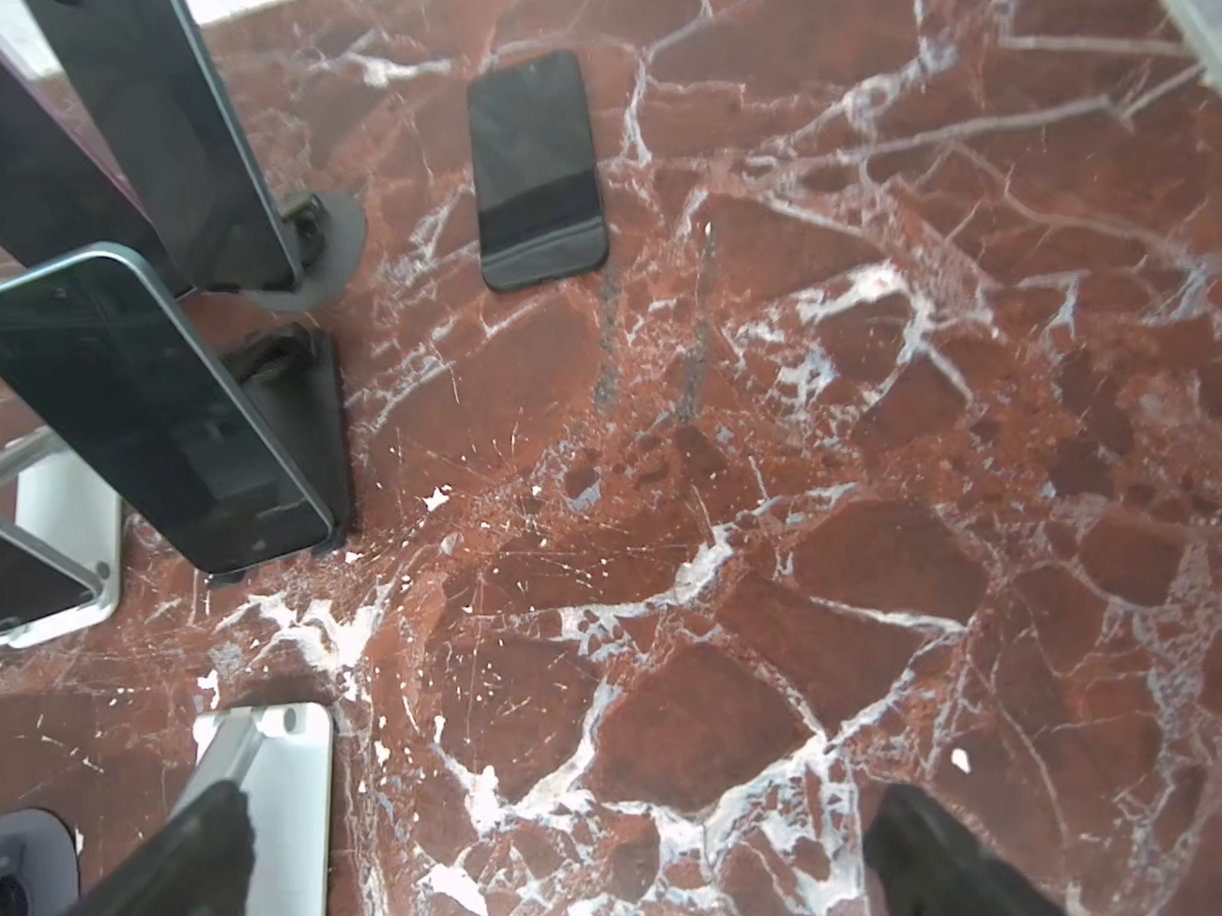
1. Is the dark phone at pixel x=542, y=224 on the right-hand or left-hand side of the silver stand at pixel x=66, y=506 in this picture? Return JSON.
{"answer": "right"}
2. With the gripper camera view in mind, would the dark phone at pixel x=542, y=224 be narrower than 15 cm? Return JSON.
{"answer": true}
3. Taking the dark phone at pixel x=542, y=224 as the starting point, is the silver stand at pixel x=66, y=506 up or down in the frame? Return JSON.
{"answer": "down"}
